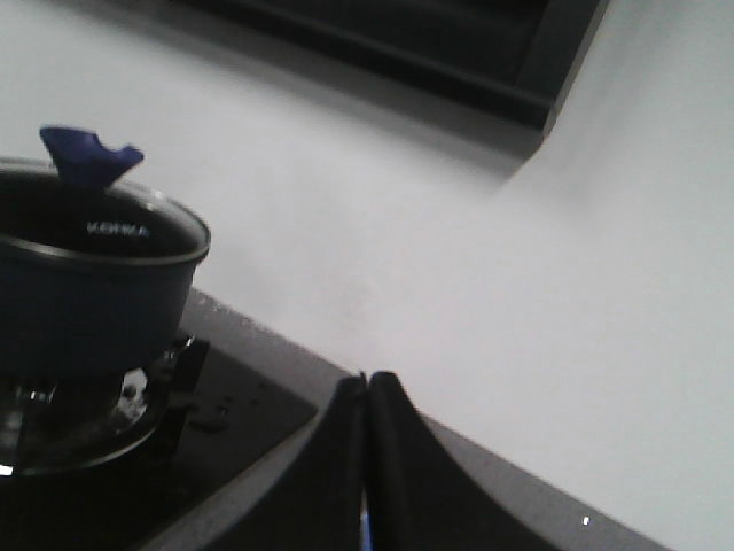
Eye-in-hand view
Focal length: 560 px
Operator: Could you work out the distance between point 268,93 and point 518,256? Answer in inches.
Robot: 12.1 inches.
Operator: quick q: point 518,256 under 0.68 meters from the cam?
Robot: Yes.
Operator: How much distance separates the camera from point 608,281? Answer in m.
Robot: 0.503 meters.
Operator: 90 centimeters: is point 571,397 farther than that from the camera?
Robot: No.
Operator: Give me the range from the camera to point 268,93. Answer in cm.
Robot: 59.3 centimeters.
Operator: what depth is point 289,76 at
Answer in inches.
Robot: 23.0 inches.
